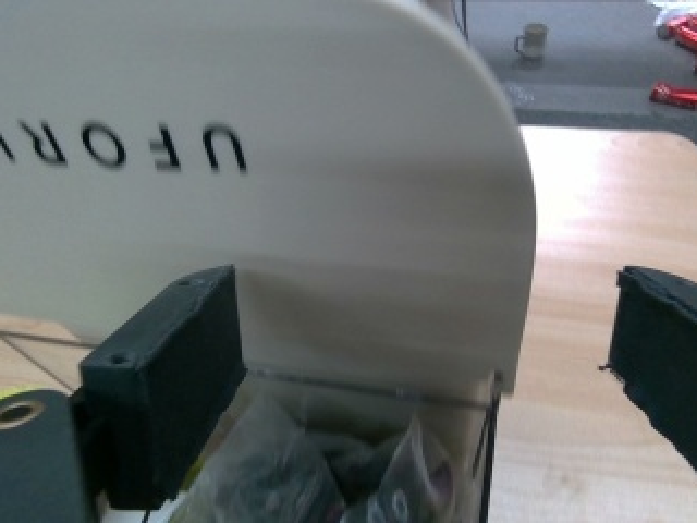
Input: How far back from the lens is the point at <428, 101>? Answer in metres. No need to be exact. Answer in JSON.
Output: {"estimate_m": 0.07}
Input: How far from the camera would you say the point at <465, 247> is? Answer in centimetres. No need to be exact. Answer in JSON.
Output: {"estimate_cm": 9}
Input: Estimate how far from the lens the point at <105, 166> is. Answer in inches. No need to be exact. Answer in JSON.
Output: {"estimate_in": 4}
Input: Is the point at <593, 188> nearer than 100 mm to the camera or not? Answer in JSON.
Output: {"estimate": false}
